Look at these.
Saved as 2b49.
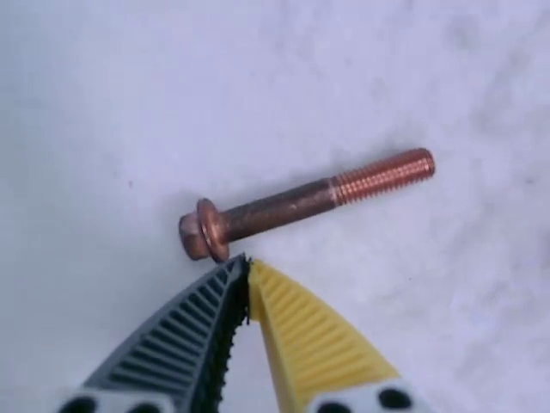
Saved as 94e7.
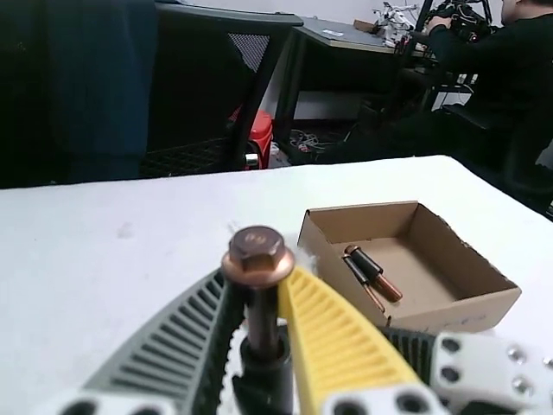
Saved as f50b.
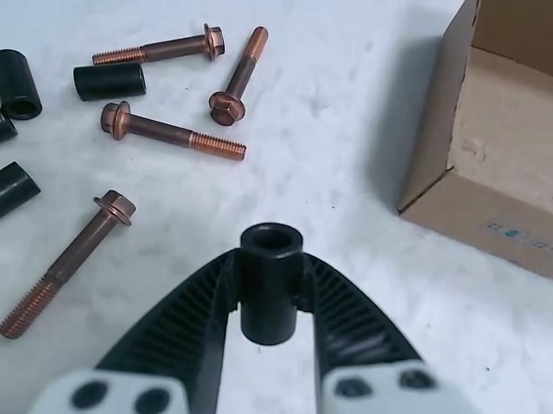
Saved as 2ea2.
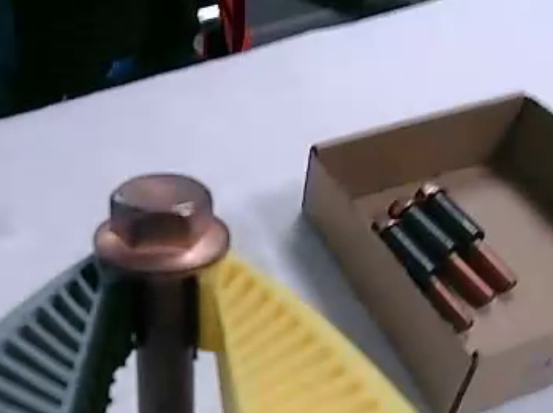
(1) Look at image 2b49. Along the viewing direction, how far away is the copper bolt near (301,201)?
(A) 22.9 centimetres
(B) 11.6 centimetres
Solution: (B)
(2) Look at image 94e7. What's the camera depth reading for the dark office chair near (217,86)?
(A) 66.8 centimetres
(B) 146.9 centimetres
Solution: (A)
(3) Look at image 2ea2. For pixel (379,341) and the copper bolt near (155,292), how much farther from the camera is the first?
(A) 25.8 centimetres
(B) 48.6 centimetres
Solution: (A)
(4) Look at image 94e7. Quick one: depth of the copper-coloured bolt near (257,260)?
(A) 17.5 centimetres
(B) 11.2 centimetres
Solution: (B)
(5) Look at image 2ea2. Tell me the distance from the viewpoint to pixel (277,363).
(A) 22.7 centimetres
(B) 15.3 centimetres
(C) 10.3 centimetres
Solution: (C)
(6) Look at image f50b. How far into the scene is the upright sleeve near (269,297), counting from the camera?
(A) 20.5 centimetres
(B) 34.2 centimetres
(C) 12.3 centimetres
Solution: (C)
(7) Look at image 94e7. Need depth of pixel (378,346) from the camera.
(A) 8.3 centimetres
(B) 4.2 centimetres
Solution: (A)
